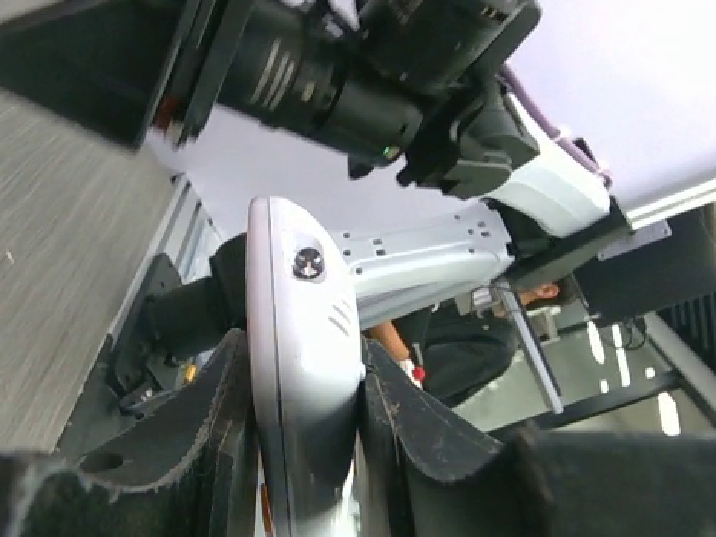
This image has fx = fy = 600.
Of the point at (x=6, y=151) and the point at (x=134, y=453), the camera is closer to the point at (x=134, y=453).
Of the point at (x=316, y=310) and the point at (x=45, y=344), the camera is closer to the point at (x=316, y=310).
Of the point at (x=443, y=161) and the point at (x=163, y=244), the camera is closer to the point at (x=443, y=161).
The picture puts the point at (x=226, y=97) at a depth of 0.272 m.
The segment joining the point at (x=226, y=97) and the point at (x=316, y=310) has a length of 0.194 m.
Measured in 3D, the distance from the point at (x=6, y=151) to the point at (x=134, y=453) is 0.415 m.
